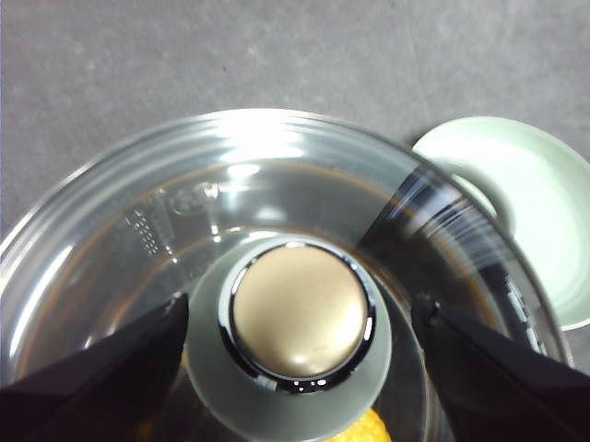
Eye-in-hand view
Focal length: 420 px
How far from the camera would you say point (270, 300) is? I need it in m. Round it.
Maybe 0.12m.

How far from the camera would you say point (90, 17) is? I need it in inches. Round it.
Point (90, 17) sits about 17in away.

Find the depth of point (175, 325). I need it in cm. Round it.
Looks like 12cm.

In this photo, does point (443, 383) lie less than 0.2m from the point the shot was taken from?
yep

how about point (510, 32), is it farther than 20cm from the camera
yep

